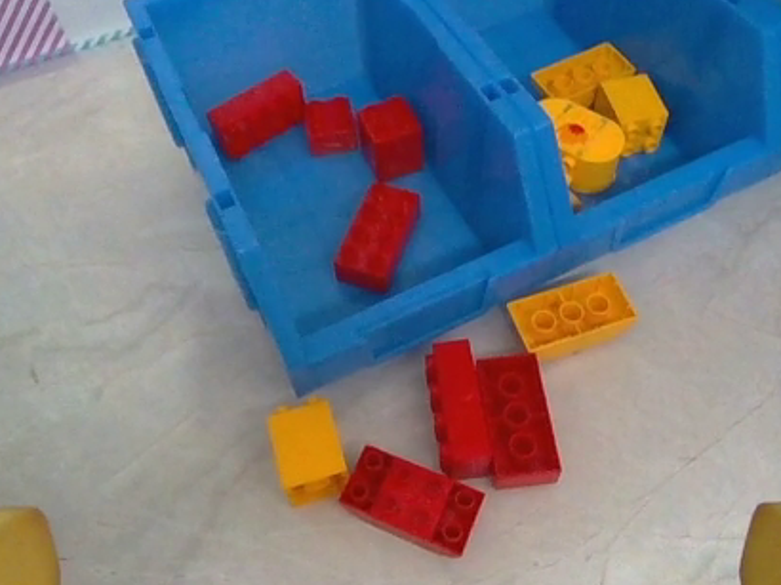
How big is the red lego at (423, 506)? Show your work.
Physical span ≈ 6.2 cm
Edges: (351, 476), (472, 527)
Apparent span = √((472 - 351)² + (527 - 476)²) = 131 px
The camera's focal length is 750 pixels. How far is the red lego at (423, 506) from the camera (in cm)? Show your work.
Depth = focal length × physical span / apparent span = 750 × 6.2 / 131 = 35.5 cm
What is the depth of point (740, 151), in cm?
41.7
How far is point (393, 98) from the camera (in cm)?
47.5
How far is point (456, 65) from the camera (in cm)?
39.0
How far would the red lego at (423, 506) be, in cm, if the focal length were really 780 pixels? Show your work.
Depth = focal length × physical span / apparent span = 780 × 6.2 / 131 = 36.9 cm
